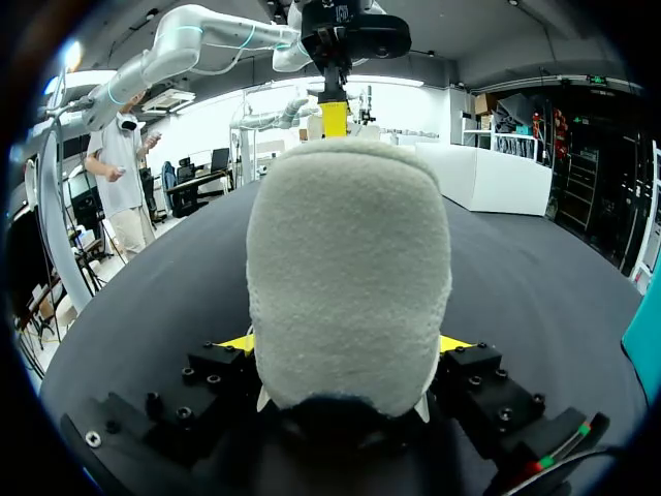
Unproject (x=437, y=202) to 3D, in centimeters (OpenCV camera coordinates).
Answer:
(2.7, -1.6, 6.0)

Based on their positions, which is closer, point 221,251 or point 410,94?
point 221,251

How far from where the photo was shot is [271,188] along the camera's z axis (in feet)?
0.193

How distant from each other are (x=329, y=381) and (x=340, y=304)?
0.082 feet

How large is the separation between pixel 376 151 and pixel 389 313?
46 mm

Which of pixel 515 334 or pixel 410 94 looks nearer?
pixel 515 334

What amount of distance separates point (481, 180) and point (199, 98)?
5.728 m

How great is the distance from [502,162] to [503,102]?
3.480 m

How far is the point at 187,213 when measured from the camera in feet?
7.631

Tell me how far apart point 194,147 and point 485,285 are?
5.714 m

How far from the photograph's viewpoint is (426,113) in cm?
374.1

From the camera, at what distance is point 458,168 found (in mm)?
432

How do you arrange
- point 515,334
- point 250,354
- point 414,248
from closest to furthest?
point 414,248 < point 250,354 < point 515,334

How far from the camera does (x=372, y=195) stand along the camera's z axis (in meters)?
0.056

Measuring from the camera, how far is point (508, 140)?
242.8cm

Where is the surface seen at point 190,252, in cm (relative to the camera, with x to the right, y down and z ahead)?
(-23.4, -0.3, 26.6)

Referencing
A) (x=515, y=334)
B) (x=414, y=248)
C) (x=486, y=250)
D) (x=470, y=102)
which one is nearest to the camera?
(x=414, y=248)

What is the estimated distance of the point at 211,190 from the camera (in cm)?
400.4

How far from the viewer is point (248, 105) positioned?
4.730 ft

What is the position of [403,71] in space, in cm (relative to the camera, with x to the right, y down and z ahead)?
(122.2, -389.8, 328.9)

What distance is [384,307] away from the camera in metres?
0.058

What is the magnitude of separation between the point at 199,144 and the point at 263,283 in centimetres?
560.3

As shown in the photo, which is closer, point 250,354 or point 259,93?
point 250,354
